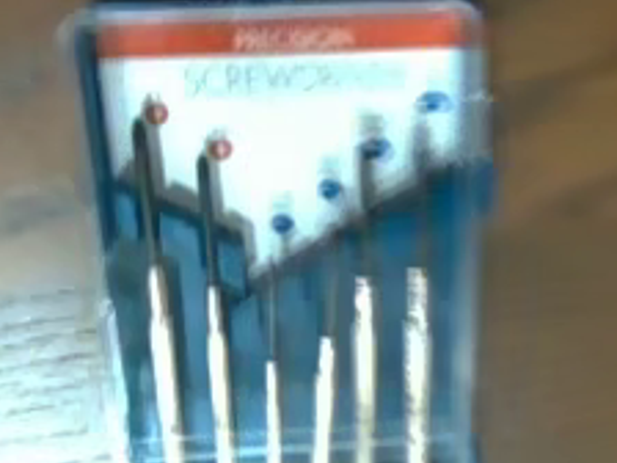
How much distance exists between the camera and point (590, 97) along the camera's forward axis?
6.77 inches

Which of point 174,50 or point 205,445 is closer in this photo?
point 174,50

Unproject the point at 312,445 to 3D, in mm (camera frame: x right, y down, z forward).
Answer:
(1, 45, 186)

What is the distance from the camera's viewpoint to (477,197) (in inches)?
6.96

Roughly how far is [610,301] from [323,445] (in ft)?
0.223

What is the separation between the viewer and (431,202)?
17.5cm

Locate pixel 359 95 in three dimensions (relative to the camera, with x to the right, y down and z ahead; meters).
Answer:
(0.010, -0.025, 0.169)

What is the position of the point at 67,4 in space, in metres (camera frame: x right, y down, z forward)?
(-0.042, -0.040, 0.165)

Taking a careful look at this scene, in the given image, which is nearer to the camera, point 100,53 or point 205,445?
point 100,53

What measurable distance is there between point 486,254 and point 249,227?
0.048m

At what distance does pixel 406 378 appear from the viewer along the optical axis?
18.4 centimetres

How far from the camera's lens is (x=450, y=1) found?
166mm

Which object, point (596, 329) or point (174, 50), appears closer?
point (174, 50)

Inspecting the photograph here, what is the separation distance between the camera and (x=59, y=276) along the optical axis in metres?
0.180

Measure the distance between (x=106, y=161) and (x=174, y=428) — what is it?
5.7cm

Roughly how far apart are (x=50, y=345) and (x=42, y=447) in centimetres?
2.4

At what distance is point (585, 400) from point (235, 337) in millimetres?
79

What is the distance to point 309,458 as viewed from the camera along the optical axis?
18.7 centimetres

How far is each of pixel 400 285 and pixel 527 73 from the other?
4.8cm

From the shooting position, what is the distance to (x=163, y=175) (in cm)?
17.1

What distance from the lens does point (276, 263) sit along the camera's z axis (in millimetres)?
177
